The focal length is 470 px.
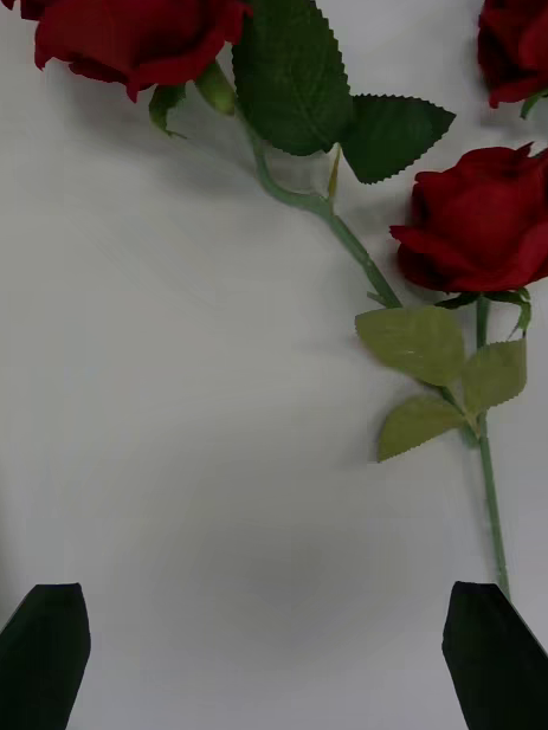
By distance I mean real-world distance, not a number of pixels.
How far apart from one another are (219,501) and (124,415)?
0.217 ft

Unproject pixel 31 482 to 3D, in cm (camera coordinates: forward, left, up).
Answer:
(21.1, 11.2, -5.4)

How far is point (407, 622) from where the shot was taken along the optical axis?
0.290 meters

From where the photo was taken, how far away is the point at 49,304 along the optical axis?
0.663 ft

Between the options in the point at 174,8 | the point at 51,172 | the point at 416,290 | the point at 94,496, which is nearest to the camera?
the point at 174,8

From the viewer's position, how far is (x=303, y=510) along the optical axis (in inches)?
10.04

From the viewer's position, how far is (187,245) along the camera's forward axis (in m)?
0.215

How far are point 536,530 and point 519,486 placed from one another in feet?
0.127

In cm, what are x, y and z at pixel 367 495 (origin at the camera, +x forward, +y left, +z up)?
(26.6, -5.3, -7.5)

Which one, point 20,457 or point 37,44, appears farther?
point 20,457

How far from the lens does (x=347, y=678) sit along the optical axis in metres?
0.283

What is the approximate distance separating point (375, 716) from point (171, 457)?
22.5cm

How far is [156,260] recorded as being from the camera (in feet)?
0.697

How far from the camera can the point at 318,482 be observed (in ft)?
0.837

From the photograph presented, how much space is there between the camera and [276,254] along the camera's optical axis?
0.228m

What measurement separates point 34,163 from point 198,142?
70 millimetres

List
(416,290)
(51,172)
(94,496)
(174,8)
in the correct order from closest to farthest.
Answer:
(174,8) < (51,172) < (94,496) < (416,290)

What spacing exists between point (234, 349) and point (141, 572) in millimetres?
123

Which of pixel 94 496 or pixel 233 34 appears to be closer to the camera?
pixel 233 34

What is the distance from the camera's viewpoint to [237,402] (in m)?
0.234

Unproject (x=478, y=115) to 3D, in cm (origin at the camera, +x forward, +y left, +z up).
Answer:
(24.8, -11.0, 13.4)

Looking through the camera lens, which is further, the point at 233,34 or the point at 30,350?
the point at 30,350
